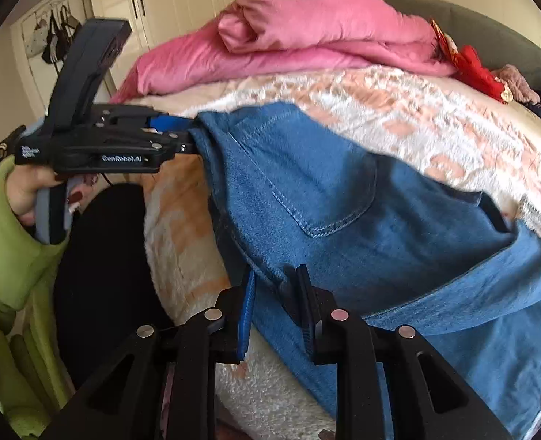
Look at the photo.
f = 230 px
depth to the spot at pixel (165, 229) (mm)	222
camera-nearest of the spot at pixel (427, 252) and the spot at pixel (302, 286)	spot at pixel (302, 286)
camera-to-spot at pixel (191, 357) distance (mm)	53
nearer the camera, the spot at pixel (233, 204) or the spot at pixel (301, 273)	spot at pixel (301, 273)
measured depth of the spot at pixel (109, 130) (mm)	115
